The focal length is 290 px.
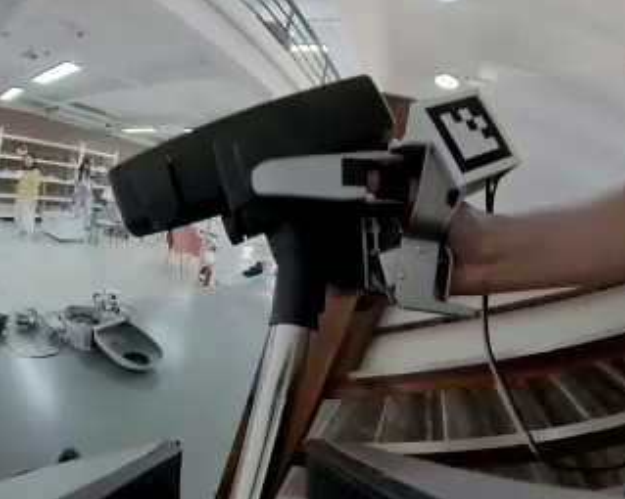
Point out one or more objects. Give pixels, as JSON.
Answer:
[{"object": "metal wand", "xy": [271, 390]}]

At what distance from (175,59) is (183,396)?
3.560 meters

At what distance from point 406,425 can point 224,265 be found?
264.9cm

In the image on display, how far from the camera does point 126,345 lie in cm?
145.8

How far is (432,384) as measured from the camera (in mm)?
538

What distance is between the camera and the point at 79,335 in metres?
1.285

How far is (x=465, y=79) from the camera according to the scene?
615.4 centimetres

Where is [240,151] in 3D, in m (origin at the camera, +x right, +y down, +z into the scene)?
(-0.050, -0.071, 0.206)

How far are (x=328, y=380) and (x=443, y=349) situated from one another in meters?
1.428

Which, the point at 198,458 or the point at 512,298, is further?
the point at 512,298

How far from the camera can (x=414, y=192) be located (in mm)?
192

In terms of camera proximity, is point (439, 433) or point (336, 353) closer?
point (336, 353)

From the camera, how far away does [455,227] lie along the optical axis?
0.204m

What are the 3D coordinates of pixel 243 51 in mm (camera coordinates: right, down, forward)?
(-559, -1884, 2549)

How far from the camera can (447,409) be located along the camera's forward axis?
1.219 m

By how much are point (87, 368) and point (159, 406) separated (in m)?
0.475

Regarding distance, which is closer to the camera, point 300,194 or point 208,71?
point 300,194

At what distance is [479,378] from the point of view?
509 mm
